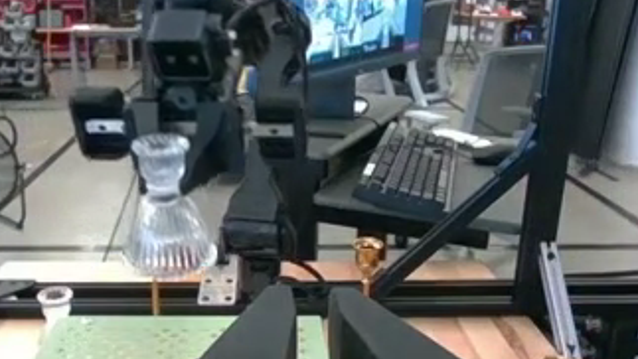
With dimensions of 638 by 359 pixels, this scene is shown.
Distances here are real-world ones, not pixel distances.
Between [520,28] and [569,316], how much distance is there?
3.494m

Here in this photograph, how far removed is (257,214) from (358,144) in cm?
41.0

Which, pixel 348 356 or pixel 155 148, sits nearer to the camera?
pixel 348 356

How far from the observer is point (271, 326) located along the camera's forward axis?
0.087m

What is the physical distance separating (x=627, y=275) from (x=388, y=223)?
31.8 centimetres

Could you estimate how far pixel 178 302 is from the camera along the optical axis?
0.750 metres

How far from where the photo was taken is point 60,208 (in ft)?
9.621

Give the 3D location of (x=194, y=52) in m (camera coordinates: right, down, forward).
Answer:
(-0.087, -0.087, 0.436)

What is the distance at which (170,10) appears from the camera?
44.5cm

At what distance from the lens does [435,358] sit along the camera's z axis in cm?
7.8

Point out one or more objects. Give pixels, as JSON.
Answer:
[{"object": "small clear glass", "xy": [56, 304]}]

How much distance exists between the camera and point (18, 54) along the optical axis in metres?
3.993

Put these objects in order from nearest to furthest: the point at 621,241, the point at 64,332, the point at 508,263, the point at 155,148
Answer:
1. the point at 155,148
2. the point at 64,332
3. the point at 508,263
4. the point at 621,241

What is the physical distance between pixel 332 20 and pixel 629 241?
6.359 feet

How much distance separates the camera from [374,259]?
33.15 inches

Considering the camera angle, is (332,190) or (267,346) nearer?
(267,346)

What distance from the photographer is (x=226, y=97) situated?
0.464 metres

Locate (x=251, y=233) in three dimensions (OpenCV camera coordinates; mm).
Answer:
(-81, 64, 750)
